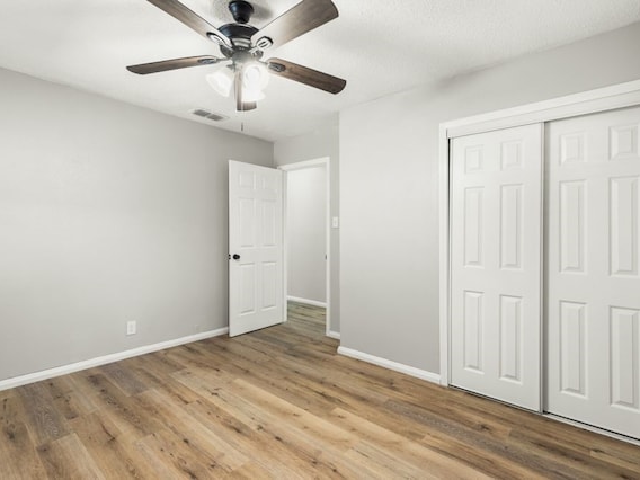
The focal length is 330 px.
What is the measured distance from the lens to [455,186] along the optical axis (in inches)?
104

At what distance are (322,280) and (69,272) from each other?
346 centimetres

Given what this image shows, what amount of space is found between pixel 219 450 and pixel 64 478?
2.44 ft

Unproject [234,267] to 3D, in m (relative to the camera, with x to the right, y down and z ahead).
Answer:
(-1.02, 0.33, 3.96)

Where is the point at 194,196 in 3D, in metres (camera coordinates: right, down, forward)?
(-1.44, -0.50, 3.78)

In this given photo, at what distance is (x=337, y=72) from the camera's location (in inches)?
102

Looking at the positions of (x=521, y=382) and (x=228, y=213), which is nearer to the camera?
(x=521, y=382)

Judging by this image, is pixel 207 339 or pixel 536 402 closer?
pixel 536 402

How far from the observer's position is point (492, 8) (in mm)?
1828

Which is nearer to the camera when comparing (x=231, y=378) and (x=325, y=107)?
(x=231, y=378)

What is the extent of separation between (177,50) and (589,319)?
3.25 meters

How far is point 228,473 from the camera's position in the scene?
5.58 feet

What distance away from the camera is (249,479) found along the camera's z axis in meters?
1.66

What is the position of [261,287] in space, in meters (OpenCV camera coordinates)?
(-0.75, 0.62, 4.25)

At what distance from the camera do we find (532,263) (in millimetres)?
2289

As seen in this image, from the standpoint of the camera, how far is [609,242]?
6.69 ft

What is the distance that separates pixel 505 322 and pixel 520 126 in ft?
4.66

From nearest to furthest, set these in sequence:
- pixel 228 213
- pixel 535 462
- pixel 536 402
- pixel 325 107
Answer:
pixel 535 462
pixel 536 402
pixel 325 107
pixel 228 213

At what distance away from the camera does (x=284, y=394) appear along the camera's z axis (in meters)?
2.52

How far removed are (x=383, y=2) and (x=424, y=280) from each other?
6.55 ft

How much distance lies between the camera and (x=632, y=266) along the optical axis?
1.97m

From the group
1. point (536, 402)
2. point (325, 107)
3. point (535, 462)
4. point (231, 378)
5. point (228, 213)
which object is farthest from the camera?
point (228, 213)

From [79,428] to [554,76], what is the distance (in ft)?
12.6
